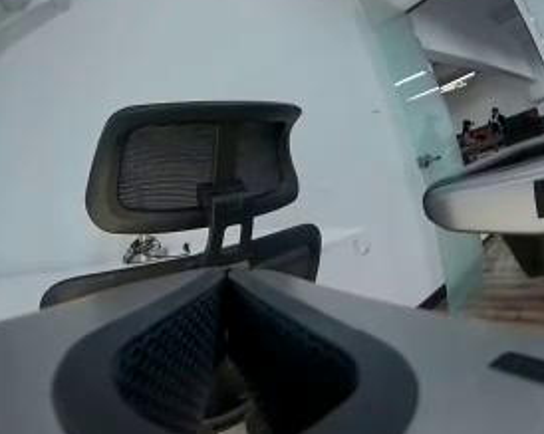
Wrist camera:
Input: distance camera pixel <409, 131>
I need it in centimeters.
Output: About 204.2 centimeters.
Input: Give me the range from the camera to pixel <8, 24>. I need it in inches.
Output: Roughly 29.3 inches from the viewpoint.
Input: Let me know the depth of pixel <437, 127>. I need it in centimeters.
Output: Looks like 225.3 centimeters.
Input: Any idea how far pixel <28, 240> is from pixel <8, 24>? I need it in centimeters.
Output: It comes to 89.0 centimeters.
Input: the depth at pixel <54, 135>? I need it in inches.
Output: Maybe 35.0 inches.
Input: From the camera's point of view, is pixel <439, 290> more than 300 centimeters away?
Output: no
